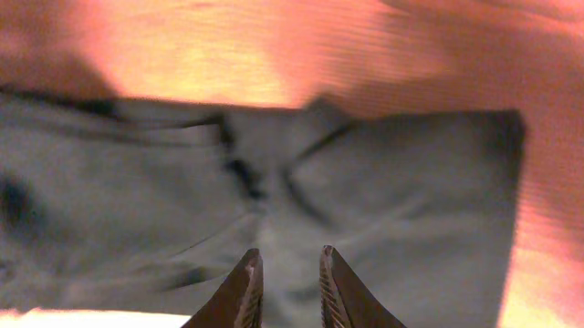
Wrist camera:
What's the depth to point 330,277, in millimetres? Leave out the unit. 74
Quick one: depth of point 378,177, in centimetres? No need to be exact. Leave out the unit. 23
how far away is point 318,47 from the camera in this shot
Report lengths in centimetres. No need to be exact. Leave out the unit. 23
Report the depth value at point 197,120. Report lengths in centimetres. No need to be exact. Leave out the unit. 23
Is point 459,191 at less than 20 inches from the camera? Yes
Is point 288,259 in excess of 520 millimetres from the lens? No
